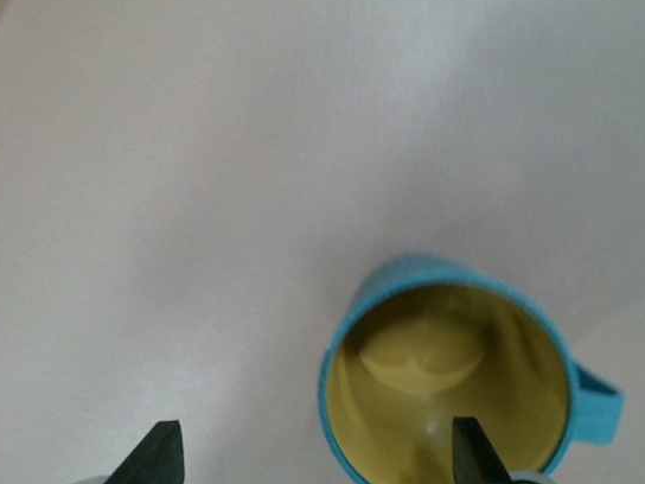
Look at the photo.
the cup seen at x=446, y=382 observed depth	22 cm
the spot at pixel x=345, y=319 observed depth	22 cm
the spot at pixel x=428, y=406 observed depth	22 cm
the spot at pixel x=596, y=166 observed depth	22 cm
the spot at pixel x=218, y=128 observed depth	24 cm
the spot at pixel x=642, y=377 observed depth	22 cm
